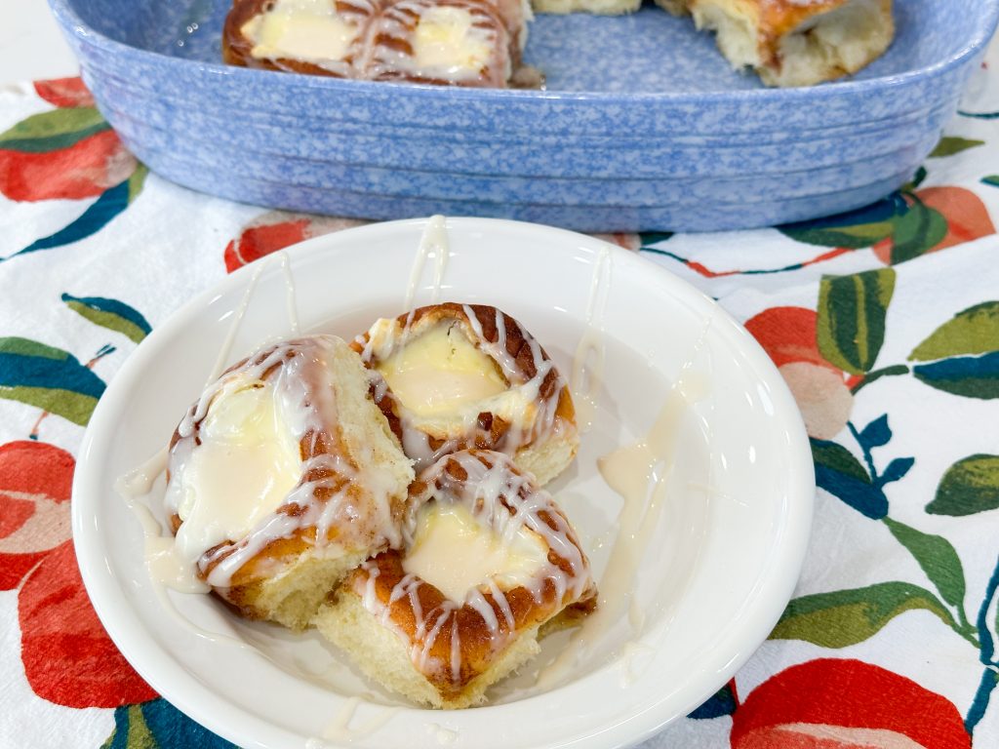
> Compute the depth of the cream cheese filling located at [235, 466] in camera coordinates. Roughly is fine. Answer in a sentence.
In camera coordinates, the cream cheese filling located at [235, 466] has a depth of 386 millimetres.
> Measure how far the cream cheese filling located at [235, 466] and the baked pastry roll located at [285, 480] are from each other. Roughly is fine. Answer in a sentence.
The cream cheese filling located at [235, 466] and the baked pastry roll located at [285, 480] are 15 millimetres apart.
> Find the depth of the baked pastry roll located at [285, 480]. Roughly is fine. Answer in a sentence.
The picture puts the baked pastry roll located at [285, 480] at a depth of 382 millimetres.
